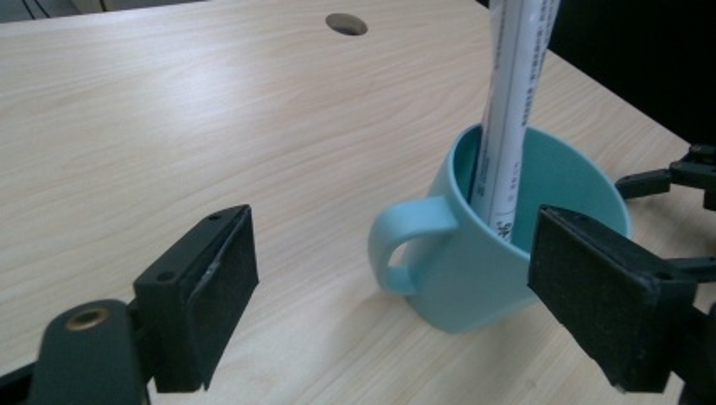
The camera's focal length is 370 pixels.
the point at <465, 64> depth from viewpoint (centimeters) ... 42.2
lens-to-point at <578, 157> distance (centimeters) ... 18.6
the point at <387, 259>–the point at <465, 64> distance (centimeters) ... 33.6
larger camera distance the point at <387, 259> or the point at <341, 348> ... point at <341, 348>
